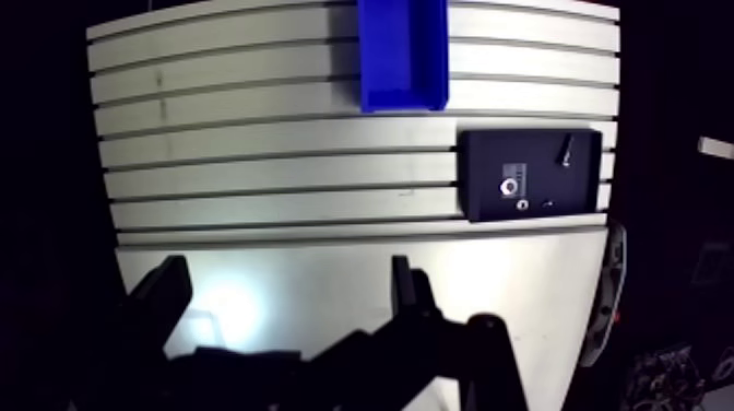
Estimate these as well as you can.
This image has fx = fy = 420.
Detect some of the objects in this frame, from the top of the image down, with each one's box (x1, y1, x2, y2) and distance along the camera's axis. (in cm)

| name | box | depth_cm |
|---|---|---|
| blue plastic bin | [358, 0, 449, 113] | 50.9 |
| metal bolt | [559, 134, 573, 168] | 55.0 |

